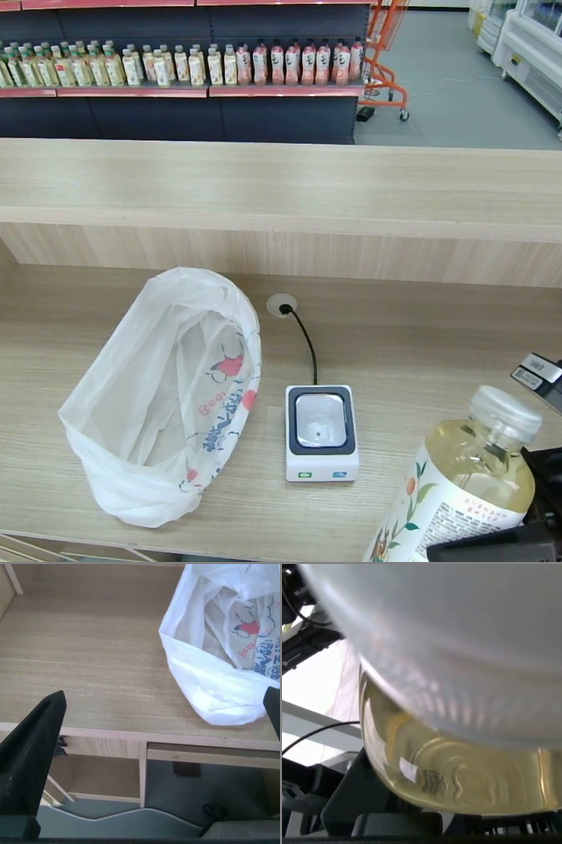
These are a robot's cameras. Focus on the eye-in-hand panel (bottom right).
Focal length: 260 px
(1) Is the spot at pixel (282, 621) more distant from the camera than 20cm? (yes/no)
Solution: Yes
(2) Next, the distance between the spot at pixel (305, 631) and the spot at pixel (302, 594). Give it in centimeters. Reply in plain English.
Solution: I'd say 7.2cm.
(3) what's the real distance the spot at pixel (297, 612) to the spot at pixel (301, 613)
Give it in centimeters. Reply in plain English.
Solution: 0.8cm or so.
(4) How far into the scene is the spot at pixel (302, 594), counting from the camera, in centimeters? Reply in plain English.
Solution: Around 47.9cm.
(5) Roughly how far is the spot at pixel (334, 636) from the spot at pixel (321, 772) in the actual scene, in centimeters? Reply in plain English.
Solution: About 29.0cm, straight-line.
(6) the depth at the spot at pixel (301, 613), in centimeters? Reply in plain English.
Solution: That's 50.0cm.
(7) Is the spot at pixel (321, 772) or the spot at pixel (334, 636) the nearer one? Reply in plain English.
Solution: It's the spot at pixel (321, 772).
